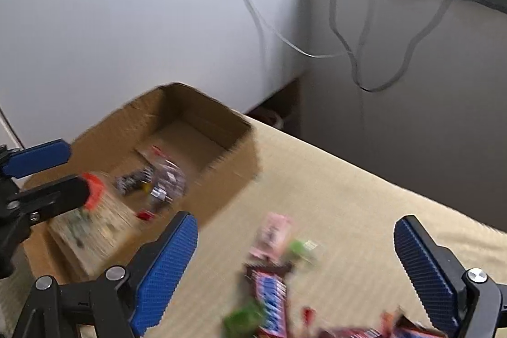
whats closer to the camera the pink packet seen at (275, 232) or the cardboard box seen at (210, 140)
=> pink packet
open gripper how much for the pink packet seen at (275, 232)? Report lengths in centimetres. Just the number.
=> 2.9
